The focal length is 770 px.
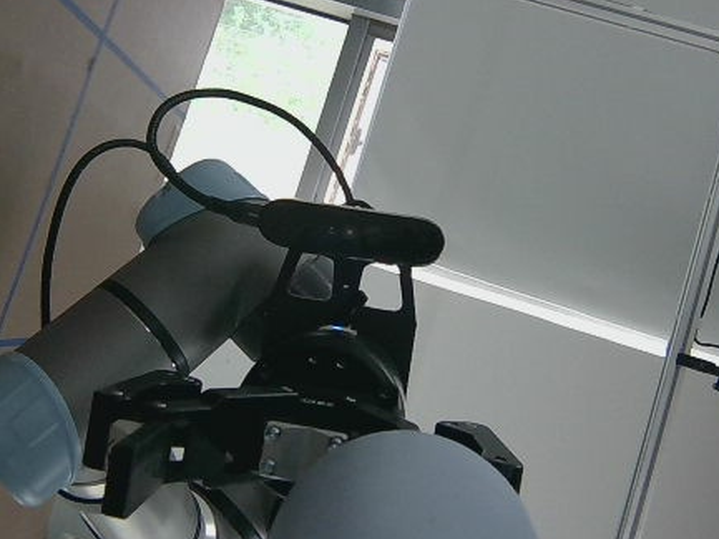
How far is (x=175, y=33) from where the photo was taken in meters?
1.171

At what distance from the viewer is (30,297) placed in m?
0.987

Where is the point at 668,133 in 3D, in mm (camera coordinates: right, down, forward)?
(967, -428, 2416)

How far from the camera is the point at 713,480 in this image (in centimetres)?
240.7

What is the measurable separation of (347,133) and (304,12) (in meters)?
0.479

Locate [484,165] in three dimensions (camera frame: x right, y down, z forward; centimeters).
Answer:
(39.8, -33.6, 246.1)

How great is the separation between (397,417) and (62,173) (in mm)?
775

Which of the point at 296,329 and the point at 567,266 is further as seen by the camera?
the point at 567,266

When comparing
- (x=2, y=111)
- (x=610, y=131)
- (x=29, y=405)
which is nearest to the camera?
(x=29, y=405)

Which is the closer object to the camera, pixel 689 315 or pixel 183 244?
pixel 183 244

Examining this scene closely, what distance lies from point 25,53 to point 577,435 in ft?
6.755

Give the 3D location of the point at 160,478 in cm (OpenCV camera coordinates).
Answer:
(-6.2, 6.5, 24.2)

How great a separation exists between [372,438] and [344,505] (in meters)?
0.027

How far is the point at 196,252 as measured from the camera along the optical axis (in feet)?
1.519

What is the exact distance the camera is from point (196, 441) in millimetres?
254

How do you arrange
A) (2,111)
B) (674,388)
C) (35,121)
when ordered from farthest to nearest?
(674,388) > (35,121) > (2,111)

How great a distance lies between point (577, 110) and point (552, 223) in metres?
0.368

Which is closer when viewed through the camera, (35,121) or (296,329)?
(296,329)

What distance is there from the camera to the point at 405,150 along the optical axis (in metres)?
2.484

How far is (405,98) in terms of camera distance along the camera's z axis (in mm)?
2481

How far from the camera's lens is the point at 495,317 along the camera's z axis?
2439 millimetres

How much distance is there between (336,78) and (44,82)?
2021 mm

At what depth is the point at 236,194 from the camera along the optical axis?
48.4 centimetres
